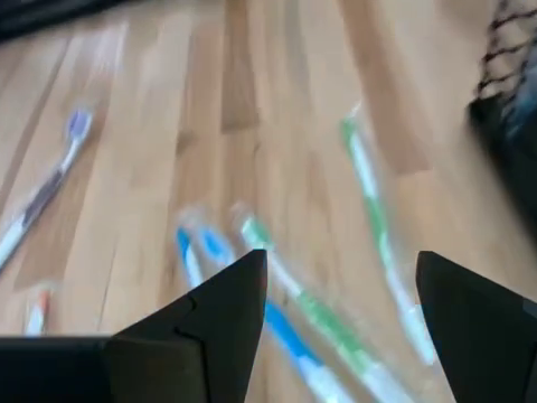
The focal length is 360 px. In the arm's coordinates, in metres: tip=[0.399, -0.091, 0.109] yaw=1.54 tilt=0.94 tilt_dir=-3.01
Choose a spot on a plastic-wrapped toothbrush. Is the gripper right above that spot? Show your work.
Plastic-wrapped toothbrush: pixel (411, 311)
Where the gripper would land: (371, 344)
Offset right in the image ~ 0.023 m
Offset up in the image ~ 0.017 m
Image right, in the arm's axes = (cos(yaw), sin(yaw)) = (cos(1.54), sin(1.54)) = (0.031, 1.000)
Image up, in the arm's axes = (-sin(yaw), cos(yaw)) = (-1.000, 0.031)
Move = offset right * image right + offset up * image up = 0.023 * (0.031, 1.000) + 0.017 * (-1.000, 0.031) = (-0.016, 0.024) m
Target = tip + move = (0.399, -0.091) + (-0.016, 0.024) = (0.383, -0.067) m
Length of the move = sqrt((-0.016)**2 + 0.024**2) = 0.029 m
Lined up (within 0.02 m)? 0.029 >= 0.02, so no
